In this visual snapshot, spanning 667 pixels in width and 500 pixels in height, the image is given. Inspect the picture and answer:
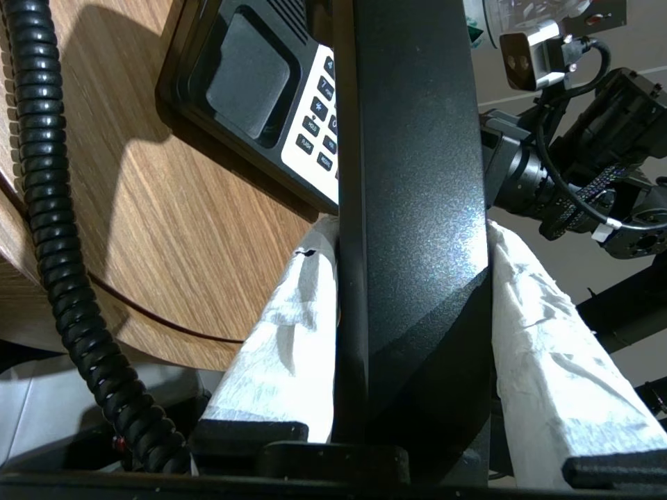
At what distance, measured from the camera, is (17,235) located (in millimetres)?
185

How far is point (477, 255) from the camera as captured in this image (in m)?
0.09

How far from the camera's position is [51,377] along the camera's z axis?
56.3cm

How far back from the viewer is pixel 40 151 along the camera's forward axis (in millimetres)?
185

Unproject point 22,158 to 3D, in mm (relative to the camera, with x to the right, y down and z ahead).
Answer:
(-120, -35, 185)

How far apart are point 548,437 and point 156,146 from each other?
22.9 centimetres

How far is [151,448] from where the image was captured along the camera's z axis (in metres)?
0.13

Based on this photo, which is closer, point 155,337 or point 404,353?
point 404,353

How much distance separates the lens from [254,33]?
24.5 centimetres

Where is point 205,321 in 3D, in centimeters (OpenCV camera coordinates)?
(-7.2, 4.1, 26.6)

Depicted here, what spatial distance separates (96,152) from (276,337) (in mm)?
181

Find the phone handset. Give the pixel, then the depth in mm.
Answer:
(408, 139), 97 mm

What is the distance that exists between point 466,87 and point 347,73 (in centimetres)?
2.7

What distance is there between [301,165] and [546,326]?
0.726 feet

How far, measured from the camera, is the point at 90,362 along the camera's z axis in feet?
0.55

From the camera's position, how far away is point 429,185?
0.10m

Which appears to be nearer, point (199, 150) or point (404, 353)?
point (404, 353)

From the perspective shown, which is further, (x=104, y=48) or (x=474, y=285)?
(x=104, y=48)
